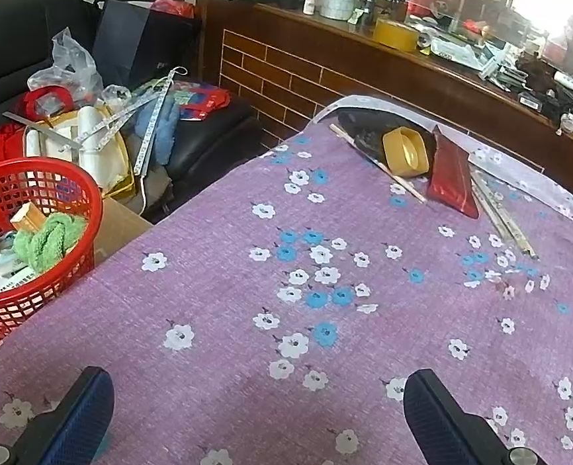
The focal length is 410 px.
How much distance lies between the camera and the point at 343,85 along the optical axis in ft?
3.183

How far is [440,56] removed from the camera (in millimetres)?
853

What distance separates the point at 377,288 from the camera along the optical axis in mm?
394

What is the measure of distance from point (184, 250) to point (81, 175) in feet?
0.469

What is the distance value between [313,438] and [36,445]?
241 mm

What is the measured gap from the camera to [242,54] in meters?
1.137

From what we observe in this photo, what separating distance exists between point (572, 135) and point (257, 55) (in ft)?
2.810

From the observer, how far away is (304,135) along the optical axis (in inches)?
23.28

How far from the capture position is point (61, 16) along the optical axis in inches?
38.55

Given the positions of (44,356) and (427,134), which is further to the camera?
(427,134)

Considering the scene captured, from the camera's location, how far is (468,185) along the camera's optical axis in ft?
1.791

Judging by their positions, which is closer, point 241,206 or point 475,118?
point 241,206

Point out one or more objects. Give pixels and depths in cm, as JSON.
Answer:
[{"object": "green cloth", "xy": [48, 239], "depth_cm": 35.4}, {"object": "purple flowered tablecloth", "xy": [333, 332], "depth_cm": 34.0}, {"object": "tape roll", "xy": [405, 150], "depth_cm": 53.8}, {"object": "red pouch", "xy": [452, 183], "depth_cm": 53.2}]

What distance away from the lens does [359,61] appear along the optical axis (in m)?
0.910

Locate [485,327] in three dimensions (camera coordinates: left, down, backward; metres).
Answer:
(-0.208, 0.095, -0.379)

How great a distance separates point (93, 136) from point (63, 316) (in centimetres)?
68.4

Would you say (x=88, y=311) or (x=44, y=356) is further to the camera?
(x=88, y=311)

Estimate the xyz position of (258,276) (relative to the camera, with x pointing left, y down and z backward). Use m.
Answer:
(0.026, 0.041, -0.378)
